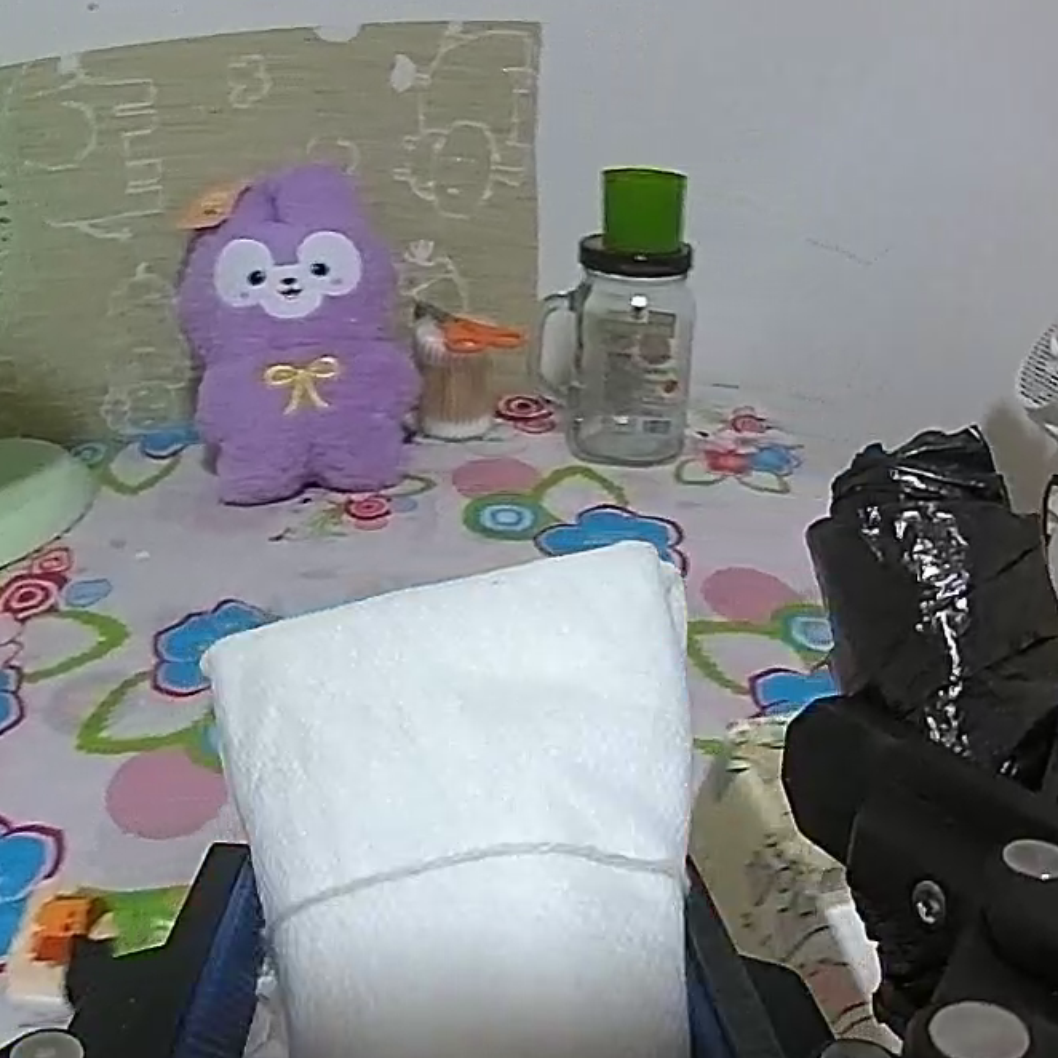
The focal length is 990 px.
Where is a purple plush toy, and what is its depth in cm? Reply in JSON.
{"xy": [312, 382], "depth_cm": 56.7}
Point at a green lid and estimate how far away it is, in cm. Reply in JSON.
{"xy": [640, 203], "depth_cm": 53.8}
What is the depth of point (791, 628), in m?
0.467
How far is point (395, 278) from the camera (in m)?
0.610
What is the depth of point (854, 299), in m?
0.735
